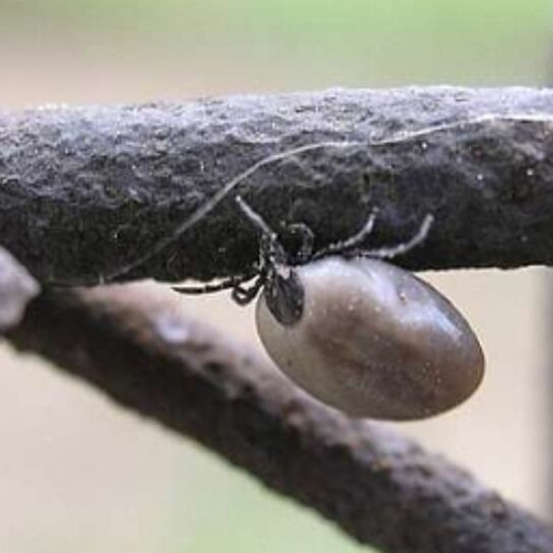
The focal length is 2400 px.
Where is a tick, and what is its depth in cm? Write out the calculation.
Pixel: (359, 326)
Edges: (236, 202), (474, 391)
Apparent size = √((474 - 236)² + (391 - 202)²) = 304 px
Physical size ≈ 1.0 cm
Distance from the camera = focal length · physical size / apparent size = 2400 · 1.0 / 304 = 7.9 cm
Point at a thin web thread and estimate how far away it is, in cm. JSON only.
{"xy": [325, 147], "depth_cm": 6.9}
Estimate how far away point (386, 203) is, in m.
0.069
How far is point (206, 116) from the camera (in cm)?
7.0
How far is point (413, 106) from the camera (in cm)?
7.0
